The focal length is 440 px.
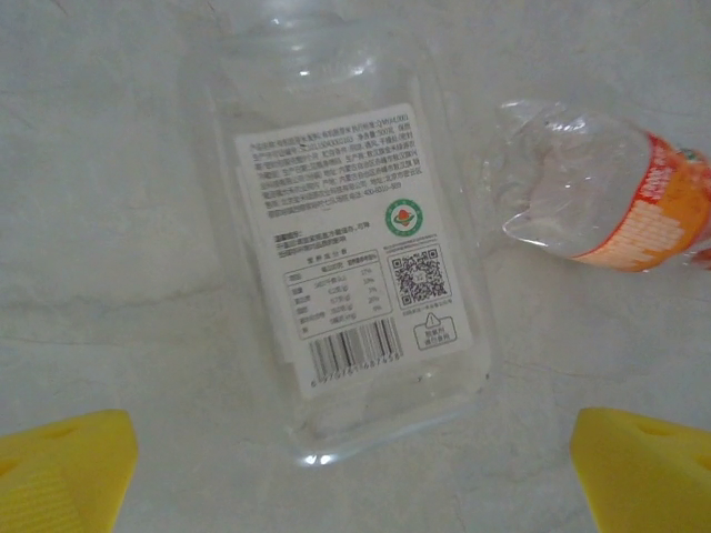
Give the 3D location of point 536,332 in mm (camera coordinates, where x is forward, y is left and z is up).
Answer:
(214, -92, -32)

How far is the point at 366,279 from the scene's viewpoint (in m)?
0.142

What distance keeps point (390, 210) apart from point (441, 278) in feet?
0.093

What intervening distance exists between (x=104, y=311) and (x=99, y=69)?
0.314 ft

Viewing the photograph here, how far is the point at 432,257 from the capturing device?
0.145 meters

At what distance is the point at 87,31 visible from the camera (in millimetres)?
170

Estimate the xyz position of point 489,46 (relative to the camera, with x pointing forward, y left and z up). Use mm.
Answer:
(207, -67, 106)

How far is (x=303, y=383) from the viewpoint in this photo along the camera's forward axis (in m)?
0.135

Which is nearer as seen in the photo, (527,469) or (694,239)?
(694,239)

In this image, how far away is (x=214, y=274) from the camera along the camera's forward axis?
0.181 meters

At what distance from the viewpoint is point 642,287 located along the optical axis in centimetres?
22.7

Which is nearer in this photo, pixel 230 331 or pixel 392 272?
pixel 392 272

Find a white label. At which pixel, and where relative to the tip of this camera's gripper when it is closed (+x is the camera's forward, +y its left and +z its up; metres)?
[356,255], offset (0.048, -0.001, 0.039)

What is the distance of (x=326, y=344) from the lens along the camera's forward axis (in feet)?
0.454

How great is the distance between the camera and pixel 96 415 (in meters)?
0.084

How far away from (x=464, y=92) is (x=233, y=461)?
0.195 m

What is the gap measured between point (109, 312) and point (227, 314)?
4.5 centimetres

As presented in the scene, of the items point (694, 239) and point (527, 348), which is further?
point (527, 348)
